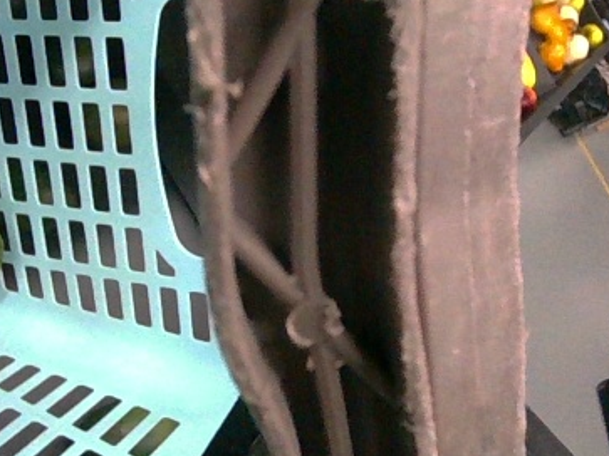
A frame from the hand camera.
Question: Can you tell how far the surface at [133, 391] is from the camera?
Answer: It's 29.7 cm away.

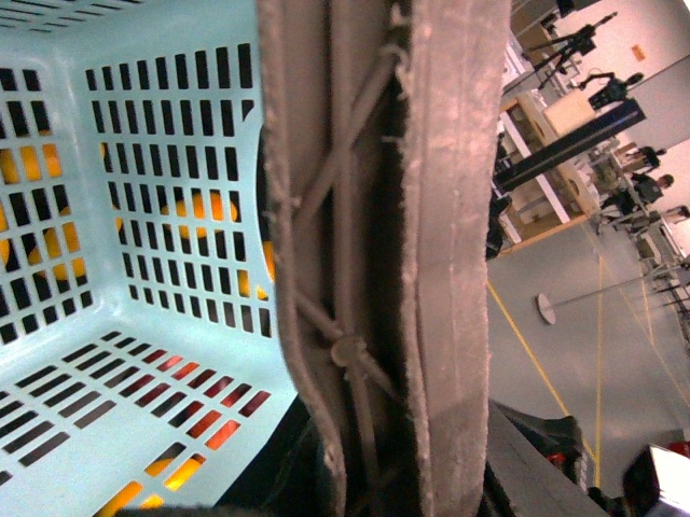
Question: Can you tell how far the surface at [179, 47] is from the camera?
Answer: It's 25.2 cm away.

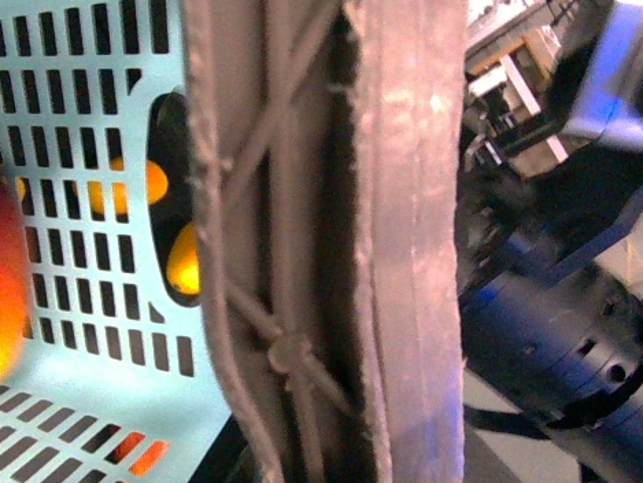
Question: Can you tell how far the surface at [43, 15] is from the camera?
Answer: It's 25.5 cm away.

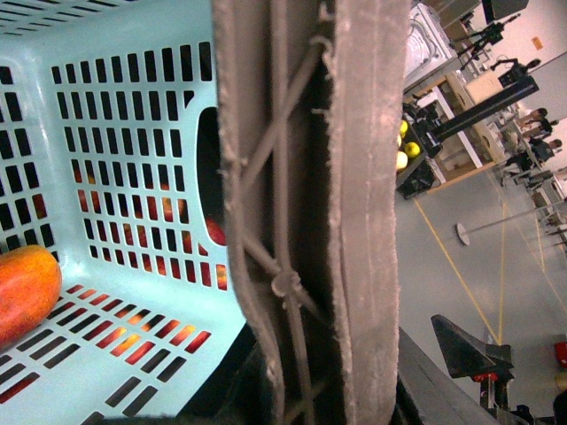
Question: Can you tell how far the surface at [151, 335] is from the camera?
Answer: It's 27.5 cm away.

